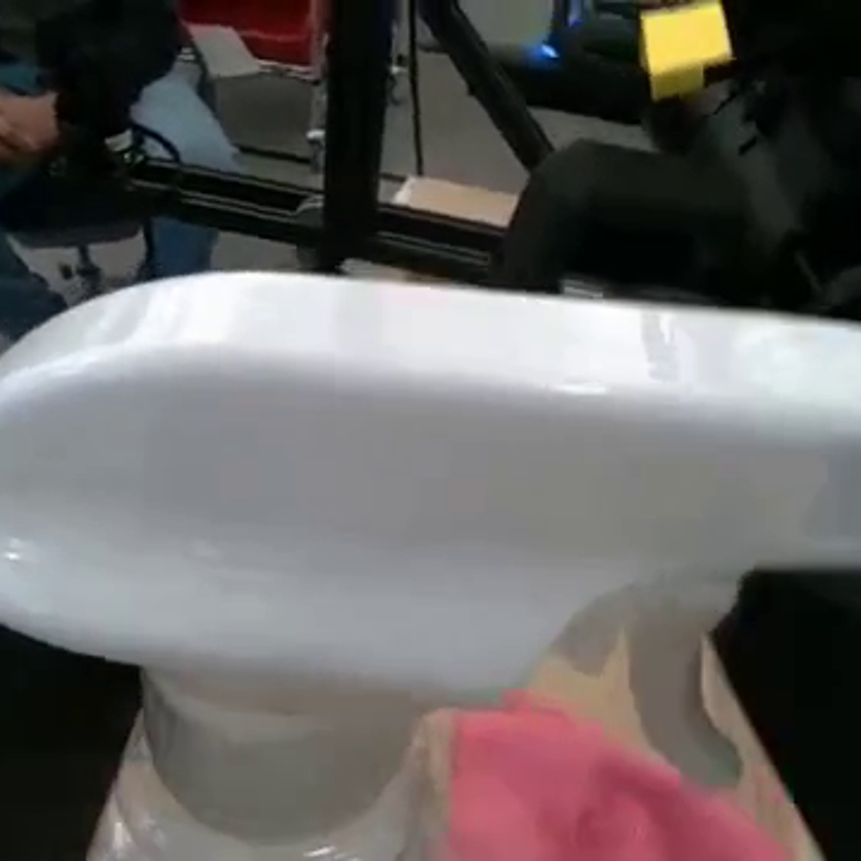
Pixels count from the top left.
how much do we translate the arm in the plane at right angles to the fingers to target the cloth @ (589, 790)
Answer: 2.9 inches to the right and 6.9 inches down to line up with the cloth @ (589, 790).
With 3.6 inches more along my pointing direction, would I still be short of the cloth @ (589, 790)?
Answer: Yes.
